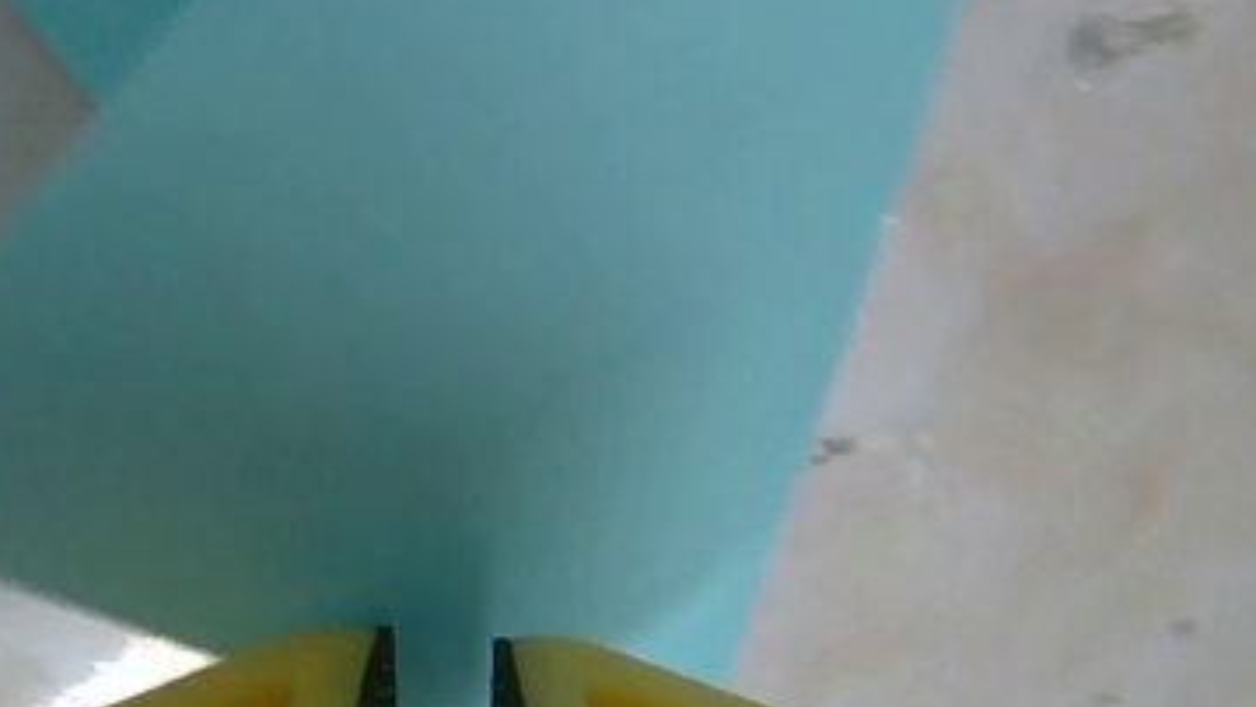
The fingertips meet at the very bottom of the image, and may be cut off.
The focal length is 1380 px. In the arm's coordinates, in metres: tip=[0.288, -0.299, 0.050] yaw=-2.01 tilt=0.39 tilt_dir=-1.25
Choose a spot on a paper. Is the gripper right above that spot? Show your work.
Paper: pixel (530, 152)
Spot straight below the gripper: (337, 497)
Error right in the picture: about 0.016 m
Error up in the picture: about 0.033 m
Picture right, in the arm's axes = (cos(yaw), sin(yaw)) = (cos(-2.01), sin(-2.01)) = (-0.425, -0.905)
Picture up, in the arm's axes = (-sin(yaw), cos(yaw)) = (0.905, -0.425)
Move = error right * picture right + error up * picture up = 0.016 * (-0.425, -0.905) + 0.033 * (0.905, -0.425) = (0.023, -0.029) m
Goal = tip + move = (0.288, -0.299) + (0.023, -0.029) = (0.311, -0.328) m
Length of the move = sqrt(0.023^2 + (-0.029)^2) = 0.037 m
Lined up (within 0.02 m)? 0.037 >= 0.02, so no
